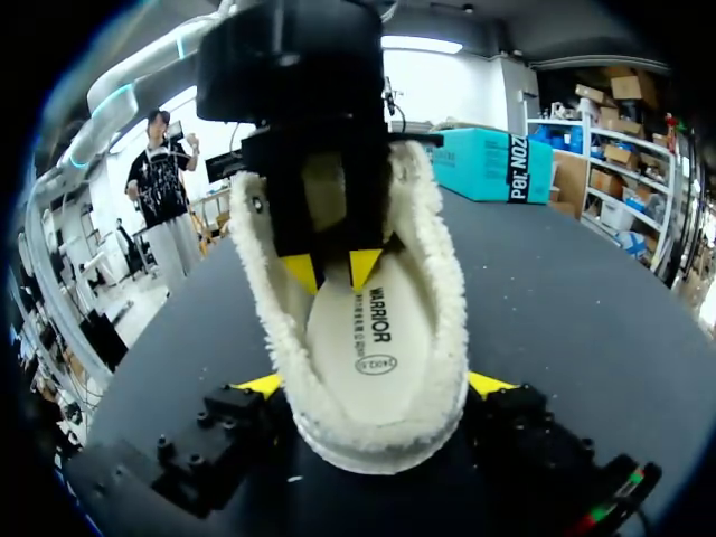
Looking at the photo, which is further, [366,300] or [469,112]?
[469,112]

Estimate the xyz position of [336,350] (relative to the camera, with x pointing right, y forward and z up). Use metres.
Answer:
(-0.017, 0.103, -0.029)

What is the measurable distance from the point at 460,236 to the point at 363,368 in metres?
0.219

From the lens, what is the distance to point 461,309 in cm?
8.1

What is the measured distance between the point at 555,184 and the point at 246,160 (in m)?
2.516

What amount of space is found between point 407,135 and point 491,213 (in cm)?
30.0

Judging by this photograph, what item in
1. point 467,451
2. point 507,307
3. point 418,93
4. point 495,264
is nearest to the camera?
point 467,451

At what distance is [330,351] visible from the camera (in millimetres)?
102

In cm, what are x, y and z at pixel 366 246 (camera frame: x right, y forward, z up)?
(-0.4, 14.1, 2.4)

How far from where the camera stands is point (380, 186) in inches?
5.08

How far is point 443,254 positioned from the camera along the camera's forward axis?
92mm

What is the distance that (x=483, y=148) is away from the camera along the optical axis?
1.121ft

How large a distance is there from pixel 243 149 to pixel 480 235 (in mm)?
261

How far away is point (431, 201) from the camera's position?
0.100 meters

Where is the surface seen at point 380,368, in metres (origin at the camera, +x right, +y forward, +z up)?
(0.003, 0.093, -0.034)

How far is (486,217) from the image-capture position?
1.051 feet

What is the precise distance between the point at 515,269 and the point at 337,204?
0.168 metres

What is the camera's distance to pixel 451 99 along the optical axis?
2568mm

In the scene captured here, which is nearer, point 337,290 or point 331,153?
point 331,153

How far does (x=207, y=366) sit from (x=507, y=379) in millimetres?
184

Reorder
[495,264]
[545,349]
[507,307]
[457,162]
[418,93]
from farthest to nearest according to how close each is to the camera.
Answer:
[418,93] → [457,162] → [495,264] → [507,307] → [545,349]

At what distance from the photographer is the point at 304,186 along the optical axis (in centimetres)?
12.1

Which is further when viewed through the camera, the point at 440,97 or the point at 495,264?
the point at 440,97
